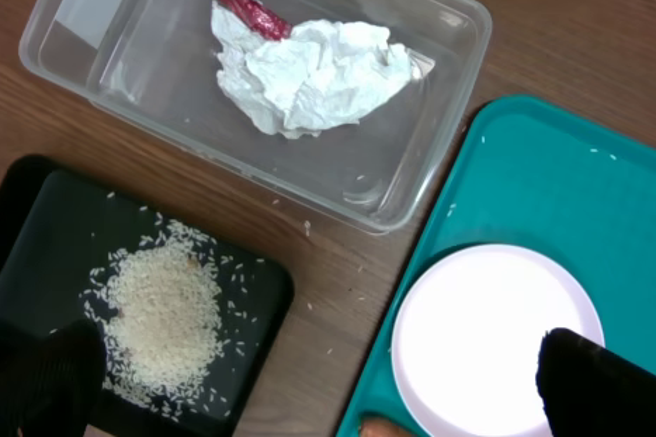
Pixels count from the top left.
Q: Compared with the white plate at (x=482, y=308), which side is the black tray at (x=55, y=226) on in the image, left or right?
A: left
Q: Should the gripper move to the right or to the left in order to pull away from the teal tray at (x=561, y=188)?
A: left
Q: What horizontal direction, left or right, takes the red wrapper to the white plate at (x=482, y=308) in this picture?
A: right
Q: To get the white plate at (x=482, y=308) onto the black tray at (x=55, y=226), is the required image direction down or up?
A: up
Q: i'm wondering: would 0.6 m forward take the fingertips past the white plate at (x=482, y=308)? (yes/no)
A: Yes
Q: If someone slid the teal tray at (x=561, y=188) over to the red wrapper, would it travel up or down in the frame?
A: up
